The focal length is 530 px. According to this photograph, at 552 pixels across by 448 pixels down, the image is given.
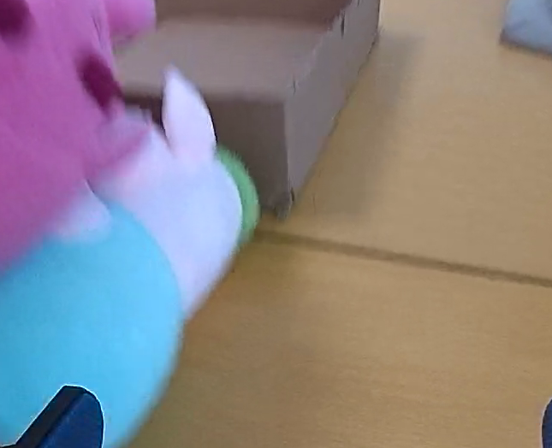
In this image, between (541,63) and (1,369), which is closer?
(1,369)

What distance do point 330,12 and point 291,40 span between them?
6.9 centimetres

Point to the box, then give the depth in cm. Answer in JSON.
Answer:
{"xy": [307, 70], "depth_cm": 30.6}

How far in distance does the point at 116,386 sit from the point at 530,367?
0.194 m

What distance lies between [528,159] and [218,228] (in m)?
0.262

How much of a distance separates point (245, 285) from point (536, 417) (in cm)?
16.8

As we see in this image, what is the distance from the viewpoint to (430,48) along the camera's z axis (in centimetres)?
55.0

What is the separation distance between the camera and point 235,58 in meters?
0.515

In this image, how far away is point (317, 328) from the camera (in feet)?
0.870

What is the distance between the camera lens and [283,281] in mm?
291

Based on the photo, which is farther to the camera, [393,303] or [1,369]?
[393,303]

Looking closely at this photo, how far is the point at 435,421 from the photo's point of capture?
21.9 cm

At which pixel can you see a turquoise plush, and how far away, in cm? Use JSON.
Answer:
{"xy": [68, 327], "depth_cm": 16.9}

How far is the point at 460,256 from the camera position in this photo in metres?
0.299

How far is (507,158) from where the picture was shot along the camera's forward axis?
37.5cm

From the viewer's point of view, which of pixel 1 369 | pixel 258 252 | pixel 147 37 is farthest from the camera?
pixel 147 37

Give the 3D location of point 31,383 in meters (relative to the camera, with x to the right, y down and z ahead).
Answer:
(-0.086, 0.054, 0.163)

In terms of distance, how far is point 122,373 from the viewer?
0.582 ft

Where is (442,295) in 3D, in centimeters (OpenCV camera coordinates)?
(9.1, 3.9, 27.7)
